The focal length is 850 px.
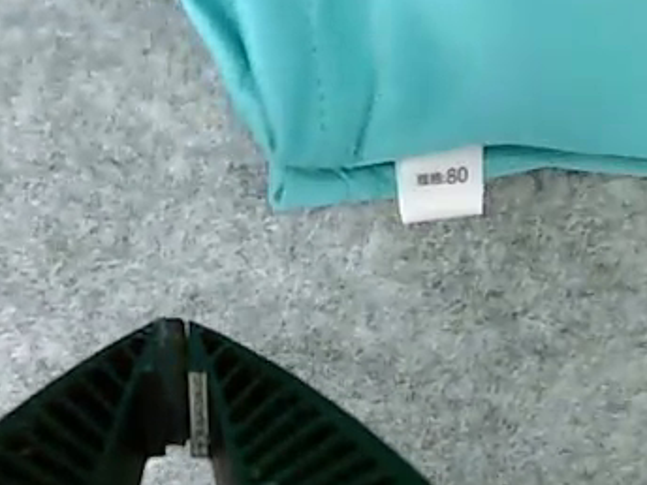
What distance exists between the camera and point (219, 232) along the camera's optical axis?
0.163 meters

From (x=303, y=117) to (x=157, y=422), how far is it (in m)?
0.049

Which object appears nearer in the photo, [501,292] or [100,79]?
[100,79]

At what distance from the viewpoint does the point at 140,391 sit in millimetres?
116

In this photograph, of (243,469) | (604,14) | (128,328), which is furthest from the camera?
(128,328)

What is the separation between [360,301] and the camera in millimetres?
175

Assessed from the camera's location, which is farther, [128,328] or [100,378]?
[128,328]

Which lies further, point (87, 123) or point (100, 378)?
point (87, 123)

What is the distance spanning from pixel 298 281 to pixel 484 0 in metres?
0.065

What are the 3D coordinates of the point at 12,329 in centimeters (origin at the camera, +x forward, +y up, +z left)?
(16.9, -1.8, 6.3)

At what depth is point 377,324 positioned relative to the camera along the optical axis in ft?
0.583

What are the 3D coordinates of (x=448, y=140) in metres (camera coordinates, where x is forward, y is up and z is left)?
(0.143, 0.017, -0.020)

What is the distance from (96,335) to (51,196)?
3.2 centimetres

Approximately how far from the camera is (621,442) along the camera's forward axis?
199 mm

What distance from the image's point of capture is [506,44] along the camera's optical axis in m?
0.139

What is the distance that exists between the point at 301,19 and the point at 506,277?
0.076m

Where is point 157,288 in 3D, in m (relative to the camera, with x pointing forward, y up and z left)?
(0.168, -0.009, 0.033)

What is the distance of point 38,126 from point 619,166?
10.5cm

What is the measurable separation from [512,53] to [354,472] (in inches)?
2.94

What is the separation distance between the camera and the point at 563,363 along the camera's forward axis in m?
0.187

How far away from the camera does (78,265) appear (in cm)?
16.4

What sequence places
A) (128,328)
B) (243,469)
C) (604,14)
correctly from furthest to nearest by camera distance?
(128,328)
(604,14)
(243,469)

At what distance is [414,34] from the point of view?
13.4 centimetres
